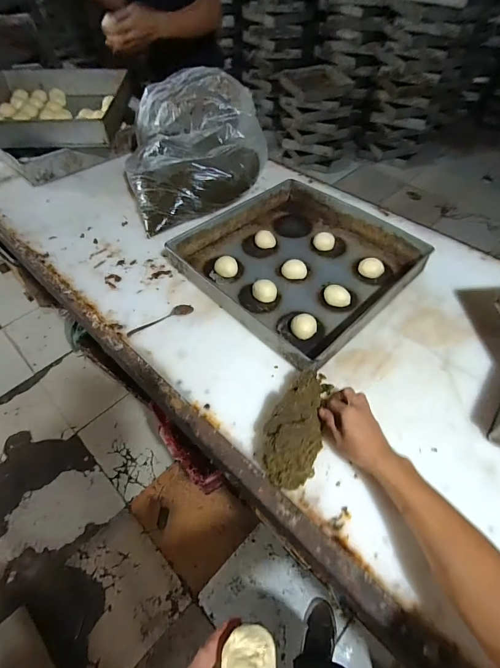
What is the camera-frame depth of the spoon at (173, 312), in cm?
67.0
